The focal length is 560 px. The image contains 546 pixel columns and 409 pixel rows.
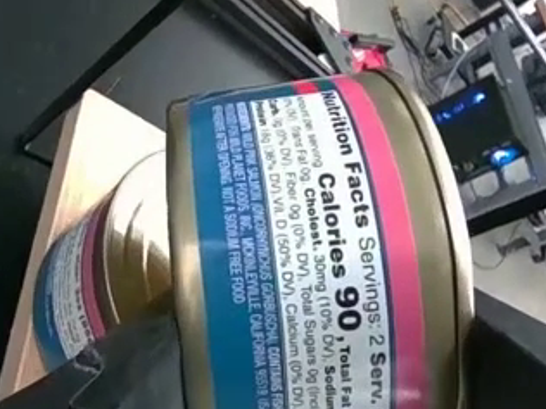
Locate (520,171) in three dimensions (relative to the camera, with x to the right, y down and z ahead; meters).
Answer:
(1.408, -0.186, 3.169)

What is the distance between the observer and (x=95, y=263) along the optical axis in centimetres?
14.3

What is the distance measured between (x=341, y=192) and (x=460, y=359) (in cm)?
3.2

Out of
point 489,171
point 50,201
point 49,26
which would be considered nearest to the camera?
point 50,201

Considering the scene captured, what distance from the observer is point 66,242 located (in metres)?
0.163

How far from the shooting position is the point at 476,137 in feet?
9.840

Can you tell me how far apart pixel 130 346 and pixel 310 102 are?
0.050 m

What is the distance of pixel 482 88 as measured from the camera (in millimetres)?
3096

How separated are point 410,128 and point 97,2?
0.880 feet

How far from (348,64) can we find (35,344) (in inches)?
15.15

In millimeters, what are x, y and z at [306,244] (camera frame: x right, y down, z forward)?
(5, 6, 82)

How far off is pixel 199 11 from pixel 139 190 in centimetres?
26.3

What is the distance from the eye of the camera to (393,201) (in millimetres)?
85

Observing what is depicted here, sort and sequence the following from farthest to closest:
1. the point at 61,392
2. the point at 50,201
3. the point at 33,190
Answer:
the point at 33,190 > the point at 50,201 > the point at 61,392

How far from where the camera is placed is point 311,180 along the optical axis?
0.085 m

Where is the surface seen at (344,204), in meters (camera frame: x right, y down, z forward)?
(0.011, 0.000, 0.084)

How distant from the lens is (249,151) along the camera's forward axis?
0.088 m

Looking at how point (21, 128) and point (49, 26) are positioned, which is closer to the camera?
point (21, 128)

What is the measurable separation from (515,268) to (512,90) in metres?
1.076

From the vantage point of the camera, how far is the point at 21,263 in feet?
0.706

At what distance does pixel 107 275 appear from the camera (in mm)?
138

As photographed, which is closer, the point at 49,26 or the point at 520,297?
the point at 49,26

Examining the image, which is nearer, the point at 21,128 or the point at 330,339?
the point at 330,339
